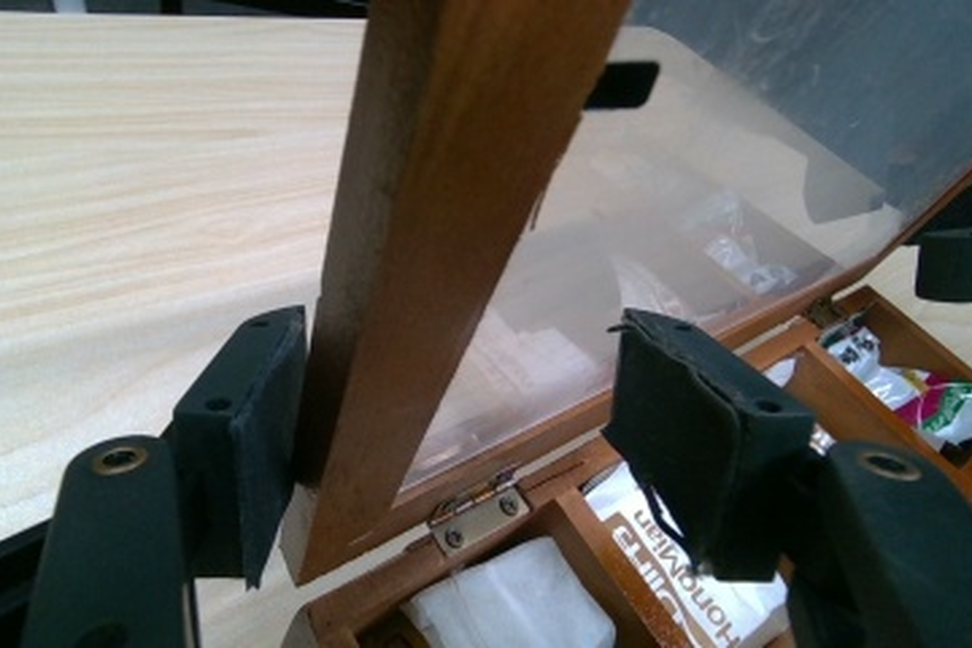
Estimate the hinge seen at 490,506's real width, not how big it looks in the image.

1.0 cm.

The hinge seen at 490,506 is how far from the camera?
1) 13.4 cm 2) 8.2 cm 3) 5.0 cm

1

